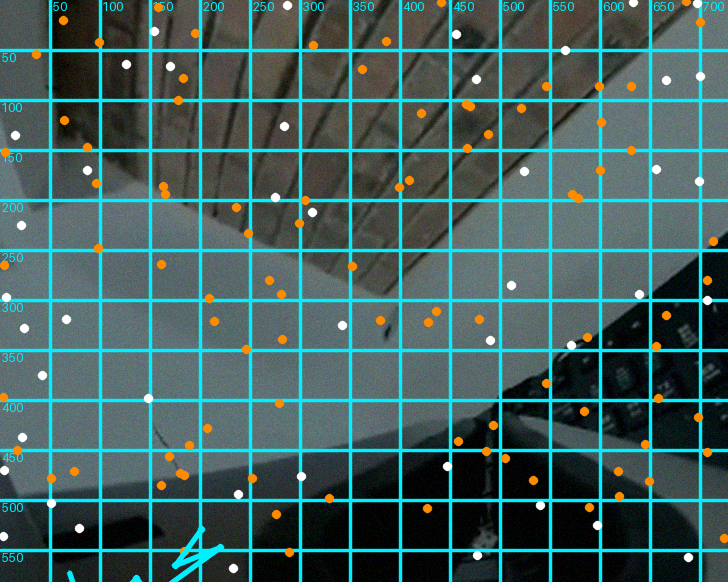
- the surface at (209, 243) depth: 627 mm.
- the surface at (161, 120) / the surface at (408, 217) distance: 382 mm.
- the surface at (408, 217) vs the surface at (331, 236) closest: The surface at (408, 217).
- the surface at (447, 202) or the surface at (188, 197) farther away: The surface at (188, 197).
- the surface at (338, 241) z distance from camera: 586 mm.
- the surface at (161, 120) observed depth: 492 mm.
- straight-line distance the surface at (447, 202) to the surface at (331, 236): 202 mm.
